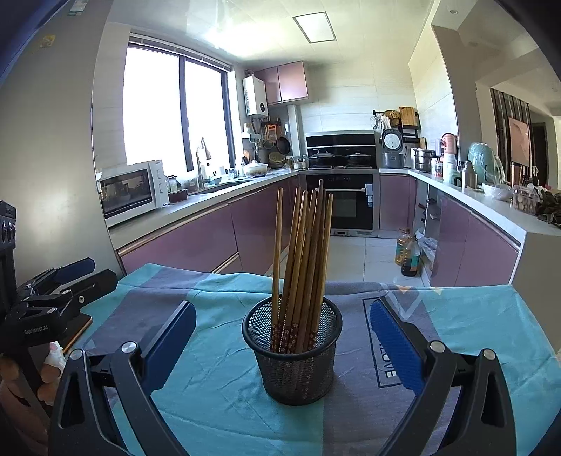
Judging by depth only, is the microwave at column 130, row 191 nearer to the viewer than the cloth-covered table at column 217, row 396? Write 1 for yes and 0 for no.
0
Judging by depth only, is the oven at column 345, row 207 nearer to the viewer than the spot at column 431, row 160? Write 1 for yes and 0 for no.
0
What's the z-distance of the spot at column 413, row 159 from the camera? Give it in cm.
203 cm
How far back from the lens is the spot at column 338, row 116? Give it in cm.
252 cm
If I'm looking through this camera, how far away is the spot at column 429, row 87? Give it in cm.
141 cm
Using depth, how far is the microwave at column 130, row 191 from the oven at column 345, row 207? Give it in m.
2.18 m
